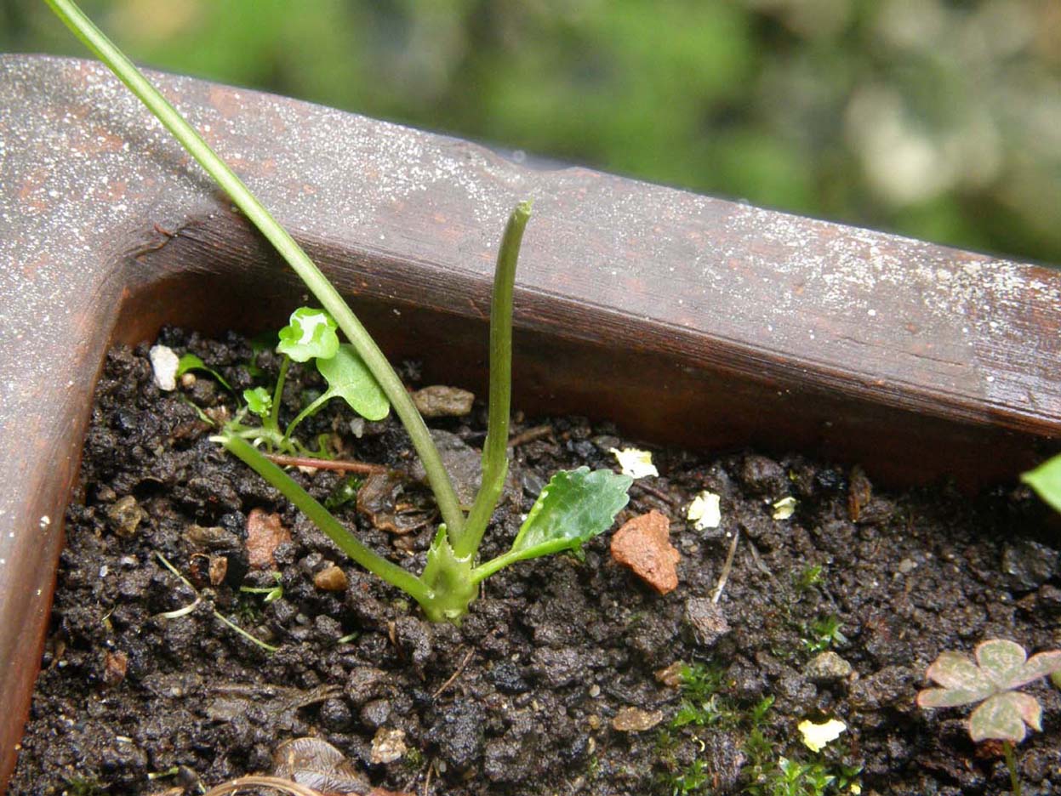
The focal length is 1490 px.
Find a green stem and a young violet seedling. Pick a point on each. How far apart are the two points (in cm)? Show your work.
Green stem: at (497, 386), depth ≈ 21.2 cm
Young violet seedling: at (329, 365), depth ≈ 23.1 cm
Offset in the image plane ≈ 2.7 cm
Depth offset = 23.1 − 21.2 = 1.9 cm
Distance = √(offset in the image plane² + depth offset²) = √(2.7² + 1.9²) = 3.3 cm
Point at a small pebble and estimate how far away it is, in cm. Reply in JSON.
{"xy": [443, 401], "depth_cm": 24.8}
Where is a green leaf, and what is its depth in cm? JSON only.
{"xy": [571, 512], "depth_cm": 22.4}
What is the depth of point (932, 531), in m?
0.246
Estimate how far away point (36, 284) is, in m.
0.225
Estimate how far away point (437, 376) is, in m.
0.250
